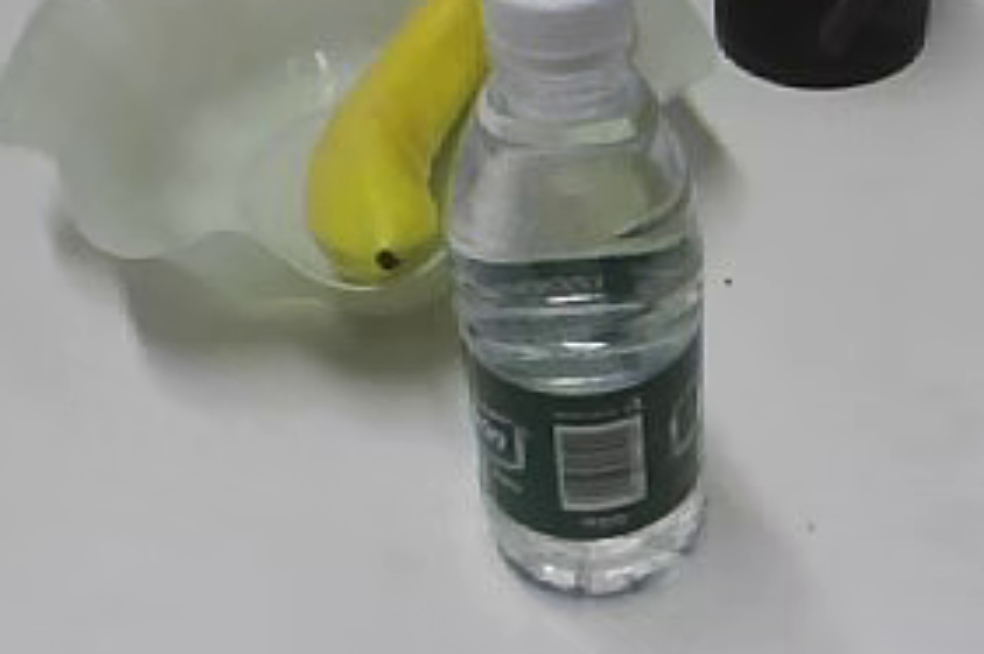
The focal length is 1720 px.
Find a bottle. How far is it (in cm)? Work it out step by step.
Location: (586, 337)
Opposite edges: (453, 272), (701, 249)
Size in the image = √((701 - 453)² + (272 - 249)²) = 249 px
Real size ≈ 5.4 cm
Depth = focal length × real size / size in the image = 1720 × 5.4 / 249 = 37.3 cm
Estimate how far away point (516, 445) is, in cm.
40.0
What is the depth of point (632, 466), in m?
0.405
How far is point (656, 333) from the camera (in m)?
0.381
